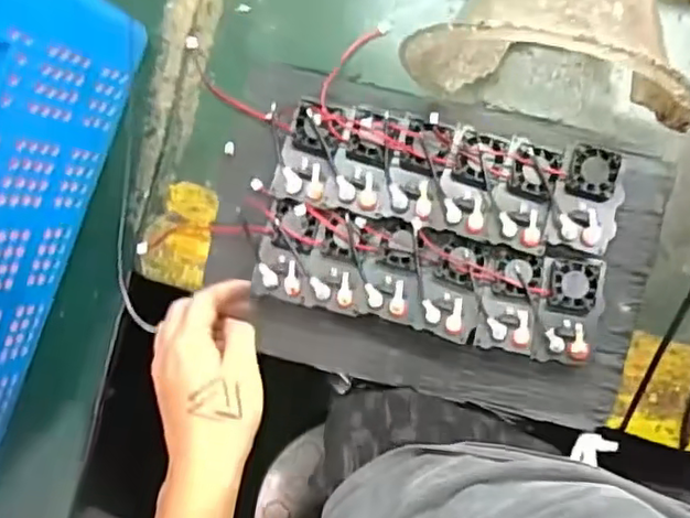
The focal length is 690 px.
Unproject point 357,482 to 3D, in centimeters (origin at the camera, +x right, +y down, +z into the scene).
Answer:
(1.0, 17.0, 51.2)

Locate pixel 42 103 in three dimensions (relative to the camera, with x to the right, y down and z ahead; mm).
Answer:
(-225, -116, 540)

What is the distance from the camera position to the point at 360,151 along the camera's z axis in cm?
59.9

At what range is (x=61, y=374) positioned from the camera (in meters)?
0.69

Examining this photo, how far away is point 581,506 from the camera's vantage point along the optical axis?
0.41 m

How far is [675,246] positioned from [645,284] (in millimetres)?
41

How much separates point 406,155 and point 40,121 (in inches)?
11.33

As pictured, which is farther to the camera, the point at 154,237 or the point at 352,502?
the point at 154,237

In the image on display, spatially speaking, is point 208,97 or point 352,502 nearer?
point 352,502

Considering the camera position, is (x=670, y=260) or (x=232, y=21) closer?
(x=670, y=260)

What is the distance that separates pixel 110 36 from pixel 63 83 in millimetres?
67

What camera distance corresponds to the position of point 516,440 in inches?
23.36

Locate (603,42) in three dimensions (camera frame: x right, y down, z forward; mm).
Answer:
(151, -126, 399)

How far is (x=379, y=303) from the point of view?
0.59m

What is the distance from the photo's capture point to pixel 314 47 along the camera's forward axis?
62.0cm

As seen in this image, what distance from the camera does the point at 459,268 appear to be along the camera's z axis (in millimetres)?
589

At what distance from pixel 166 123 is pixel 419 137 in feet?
0.77

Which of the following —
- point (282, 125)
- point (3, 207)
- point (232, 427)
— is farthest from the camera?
point (282, 125)

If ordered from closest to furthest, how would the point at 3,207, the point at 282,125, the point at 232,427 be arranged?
the point at 232,427, the point at 3,207, the point at 282,125

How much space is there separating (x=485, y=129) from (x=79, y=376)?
0.45 meters

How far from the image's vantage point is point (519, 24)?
0.41m

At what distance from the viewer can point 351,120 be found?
603mm

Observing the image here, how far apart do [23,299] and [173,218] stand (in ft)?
0.48
